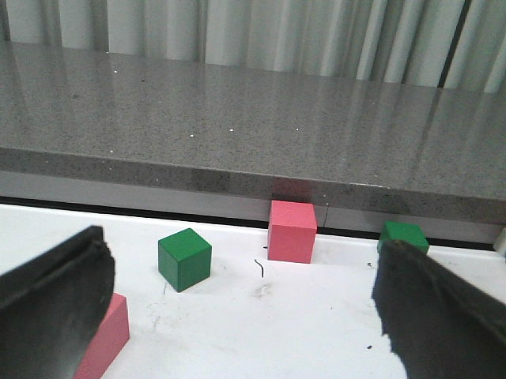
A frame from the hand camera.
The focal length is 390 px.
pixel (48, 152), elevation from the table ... 3.6in
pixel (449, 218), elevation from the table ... 2.0in
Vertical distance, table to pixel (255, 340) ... 0.0in
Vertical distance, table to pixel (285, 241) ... 1.3in
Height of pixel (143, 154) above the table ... 3.7in
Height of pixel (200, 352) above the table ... 0.0in
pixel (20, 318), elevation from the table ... 11.7in
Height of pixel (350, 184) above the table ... 3.6in
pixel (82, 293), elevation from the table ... 11.3in
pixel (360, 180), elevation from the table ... 3.7in
